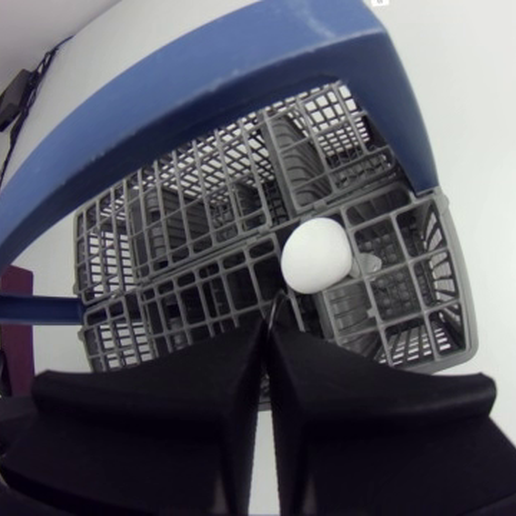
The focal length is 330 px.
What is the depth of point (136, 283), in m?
0.17
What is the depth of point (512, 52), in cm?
18.8
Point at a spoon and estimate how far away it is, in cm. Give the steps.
Pixel: (316, 257)
Edges: (315, 219), (337, 281)
Apparent size = √((337 − 315)² + (281 − 219)²) = 66 px
True size ≈ 2.2 cm
Distance = focal length × true size ÷ apparent size = 330 × 2.2 ÷ 66 = 11.0 cm
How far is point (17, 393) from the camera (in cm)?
50.4
